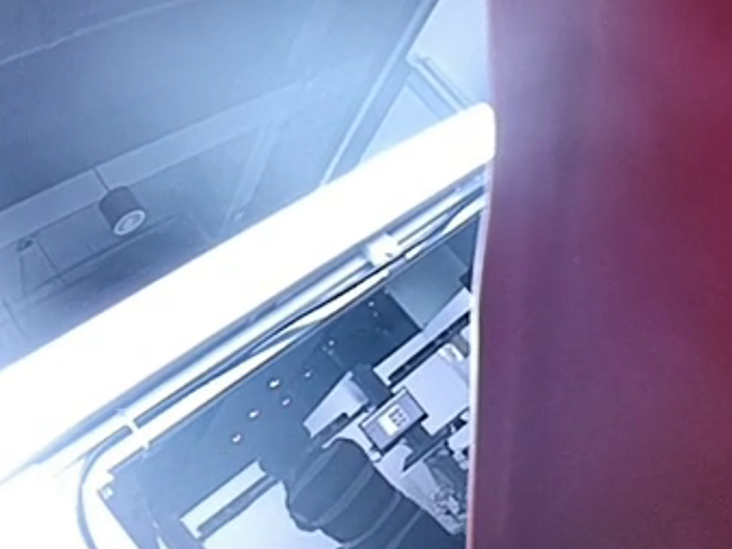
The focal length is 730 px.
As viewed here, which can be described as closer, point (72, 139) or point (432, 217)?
point (432, 217)

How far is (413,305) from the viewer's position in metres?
4.453

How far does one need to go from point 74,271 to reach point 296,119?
4.483 ft

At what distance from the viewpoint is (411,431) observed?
11.948 feet

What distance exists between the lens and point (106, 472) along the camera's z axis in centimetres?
45.5

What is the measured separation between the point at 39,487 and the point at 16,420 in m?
0.045

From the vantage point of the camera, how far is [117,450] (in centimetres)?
46.4

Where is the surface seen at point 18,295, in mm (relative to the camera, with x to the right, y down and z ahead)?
(-1686, 126, 3293)

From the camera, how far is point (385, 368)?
13.156 ft

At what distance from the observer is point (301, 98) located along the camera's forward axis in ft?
11.718

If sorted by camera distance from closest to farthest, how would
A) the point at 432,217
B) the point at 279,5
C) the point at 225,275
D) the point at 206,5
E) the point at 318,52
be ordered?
1. the point at 225,275
2. the point at 432,217
3. the point at 206,5
4. the point at 279,5
5. the point at 318,52

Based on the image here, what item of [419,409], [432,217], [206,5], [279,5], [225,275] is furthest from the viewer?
[419,409]

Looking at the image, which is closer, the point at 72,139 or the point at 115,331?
the point at 115,331

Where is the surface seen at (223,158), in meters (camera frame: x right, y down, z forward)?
(-0.714, -0.563, 3.575)

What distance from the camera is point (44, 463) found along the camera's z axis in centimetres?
43.3

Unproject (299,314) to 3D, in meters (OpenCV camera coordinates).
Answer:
(-0.051, 0.030, 0.556)

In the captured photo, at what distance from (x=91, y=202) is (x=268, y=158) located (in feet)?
3.604

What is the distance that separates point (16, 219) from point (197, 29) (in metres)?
1.111

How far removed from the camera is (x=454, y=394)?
376.2 cm

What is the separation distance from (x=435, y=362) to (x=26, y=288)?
212.0 cm

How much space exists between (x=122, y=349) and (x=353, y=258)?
200mm

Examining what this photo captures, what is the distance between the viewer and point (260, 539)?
3468mm
